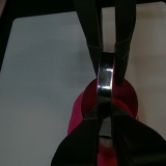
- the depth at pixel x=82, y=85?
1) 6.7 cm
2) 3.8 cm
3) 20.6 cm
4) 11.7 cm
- 3)
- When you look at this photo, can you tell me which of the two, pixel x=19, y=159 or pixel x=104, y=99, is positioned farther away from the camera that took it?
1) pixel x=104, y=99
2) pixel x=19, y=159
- 2)
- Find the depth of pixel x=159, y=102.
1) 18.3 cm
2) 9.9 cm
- 1)
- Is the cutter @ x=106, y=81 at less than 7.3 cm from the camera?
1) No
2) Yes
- 1)
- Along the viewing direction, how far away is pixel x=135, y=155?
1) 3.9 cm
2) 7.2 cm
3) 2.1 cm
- 2)
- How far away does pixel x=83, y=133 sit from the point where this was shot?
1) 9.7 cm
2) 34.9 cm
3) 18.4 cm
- 1)
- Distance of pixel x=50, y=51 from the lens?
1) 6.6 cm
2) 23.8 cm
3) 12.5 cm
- 2)
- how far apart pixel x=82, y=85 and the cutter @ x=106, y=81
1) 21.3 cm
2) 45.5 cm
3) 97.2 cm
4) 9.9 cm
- 4)
